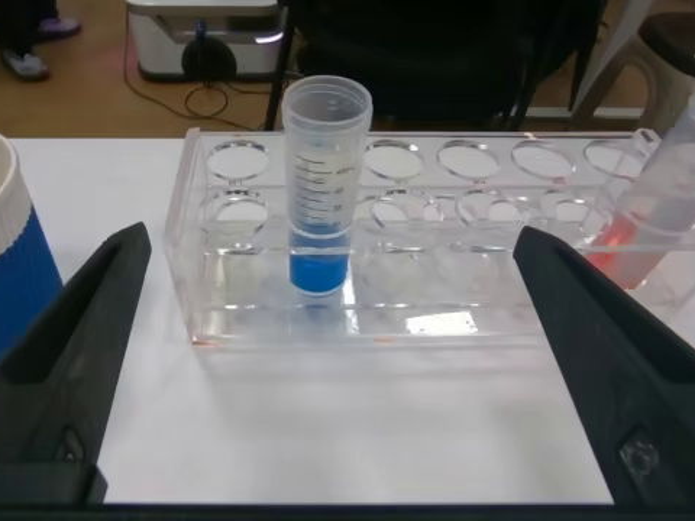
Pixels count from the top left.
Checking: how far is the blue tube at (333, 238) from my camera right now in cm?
about 18.6 centimeters
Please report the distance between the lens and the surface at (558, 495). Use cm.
about 19.6 centimeters
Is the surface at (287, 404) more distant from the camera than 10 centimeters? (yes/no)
yes
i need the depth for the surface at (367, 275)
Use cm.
about 25.6 centimeters
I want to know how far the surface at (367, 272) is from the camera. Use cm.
about 25.7 centimeters
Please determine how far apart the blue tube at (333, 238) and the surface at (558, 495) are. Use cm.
about 13.7 centimeters
